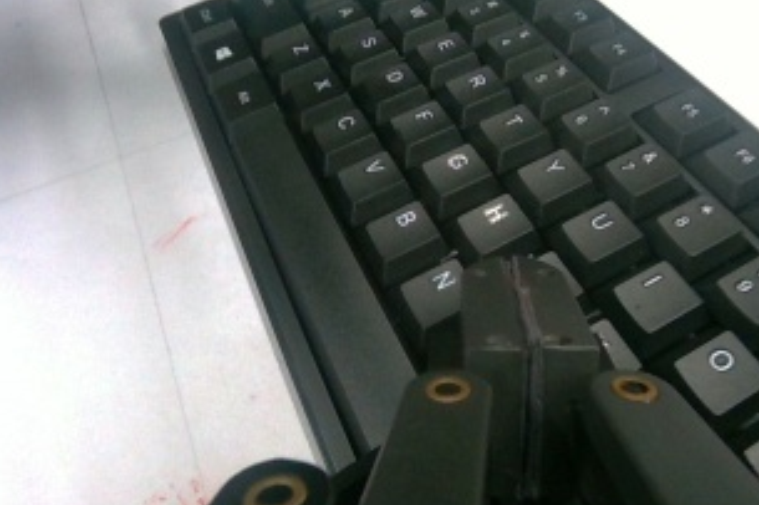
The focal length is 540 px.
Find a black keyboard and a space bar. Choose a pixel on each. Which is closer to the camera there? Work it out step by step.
Black keyboard: at (446, 123), depth: about 14.1 cm
Space bar: at (359, 354), depth: about 11.1 cm
Depths: 11.1 < 14.1
Closer to the camera: space bar
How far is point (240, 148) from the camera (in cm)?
14.4
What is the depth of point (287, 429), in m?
0.121
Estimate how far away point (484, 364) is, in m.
0.075
